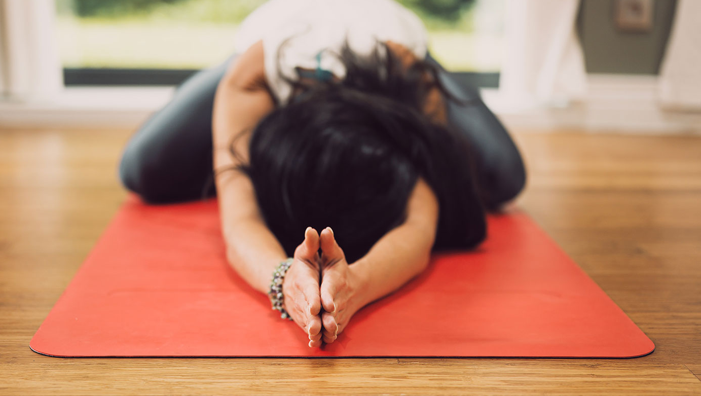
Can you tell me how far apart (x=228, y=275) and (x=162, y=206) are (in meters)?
0.57

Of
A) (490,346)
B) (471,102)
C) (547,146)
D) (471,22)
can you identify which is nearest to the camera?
(490,346)

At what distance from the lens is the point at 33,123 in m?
2.92

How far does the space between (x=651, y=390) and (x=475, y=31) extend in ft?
9.05

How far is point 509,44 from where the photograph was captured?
3.04 meters

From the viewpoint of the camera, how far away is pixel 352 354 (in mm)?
1007

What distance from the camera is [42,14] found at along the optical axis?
2.81 m

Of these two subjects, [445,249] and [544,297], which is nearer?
[544,297]

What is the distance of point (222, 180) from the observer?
1.36 m

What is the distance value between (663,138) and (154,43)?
8.81 ft

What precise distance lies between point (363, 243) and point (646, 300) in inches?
21.9

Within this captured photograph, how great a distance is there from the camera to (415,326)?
110 cm

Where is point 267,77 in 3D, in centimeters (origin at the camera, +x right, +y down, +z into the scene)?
(-21, -30, 156)

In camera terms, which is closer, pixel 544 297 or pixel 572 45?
pixel 544 297

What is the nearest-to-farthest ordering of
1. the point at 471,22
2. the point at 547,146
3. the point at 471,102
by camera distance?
1. the point at 471,102
2. the point at 547,146
3. the point at 471,22

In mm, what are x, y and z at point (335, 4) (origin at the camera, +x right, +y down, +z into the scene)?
(-38, -499, 1642)

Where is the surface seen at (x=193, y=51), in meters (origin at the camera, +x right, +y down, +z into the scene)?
(-0.93, -0.87, 3.74)

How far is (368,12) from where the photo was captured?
64.6 inches

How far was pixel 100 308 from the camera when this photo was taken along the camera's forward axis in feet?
3.73

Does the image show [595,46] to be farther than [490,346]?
Yes

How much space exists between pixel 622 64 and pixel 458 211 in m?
2.06

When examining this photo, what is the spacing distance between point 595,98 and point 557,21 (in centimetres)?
43

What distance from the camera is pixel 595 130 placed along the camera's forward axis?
3072 millimetres
